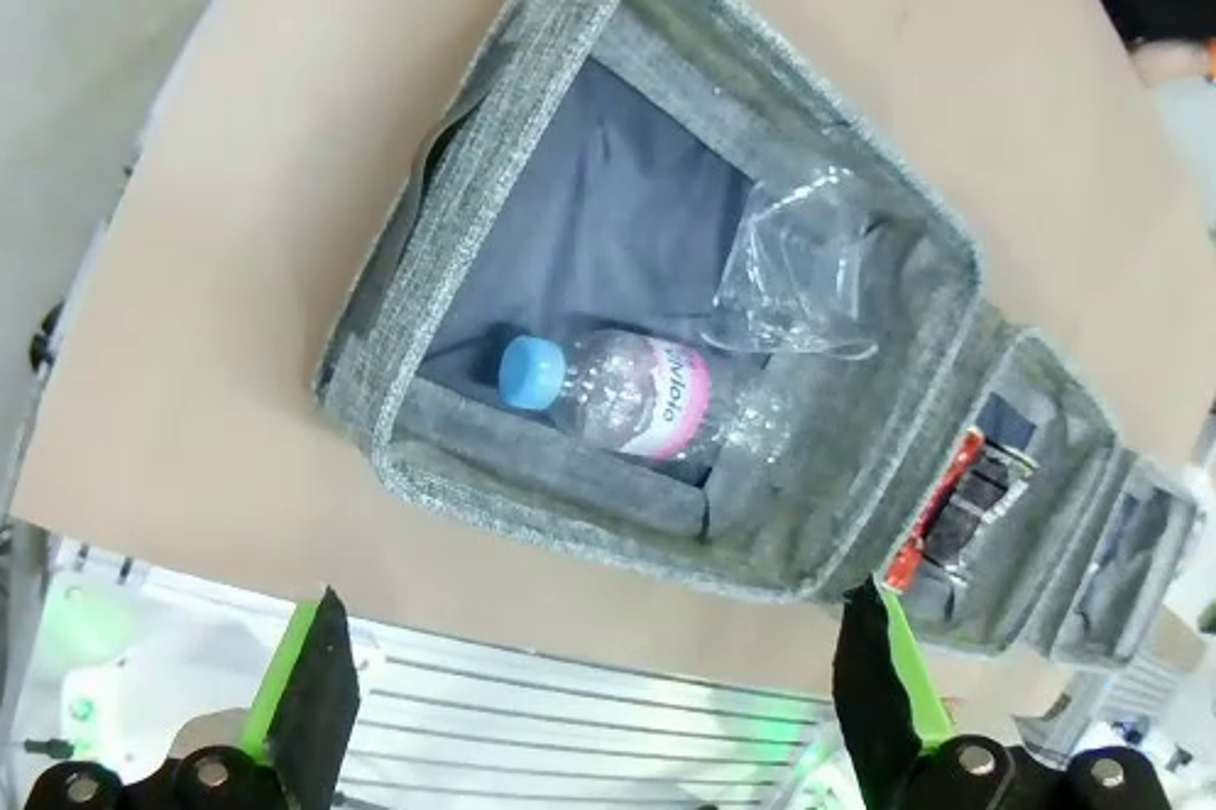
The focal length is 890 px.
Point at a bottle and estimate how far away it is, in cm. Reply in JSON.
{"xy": [625, 392], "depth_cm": 42.3}
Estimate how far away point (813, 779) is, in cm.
95.5
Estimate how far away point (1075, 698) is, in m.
1.707
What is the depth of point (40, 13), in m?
0.915
